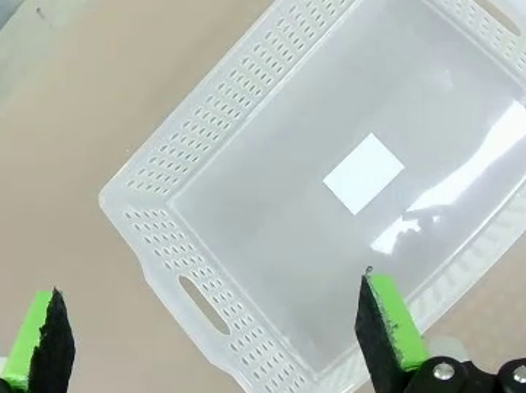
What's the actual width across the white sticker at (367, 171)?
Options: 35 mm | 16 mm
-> 35 mm
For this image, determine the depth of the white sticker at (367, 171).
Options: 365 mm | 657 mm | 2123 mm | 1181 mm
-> 365 mm
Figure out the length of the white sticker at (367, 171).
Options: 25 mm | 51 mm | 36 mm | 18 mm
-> 51 mm
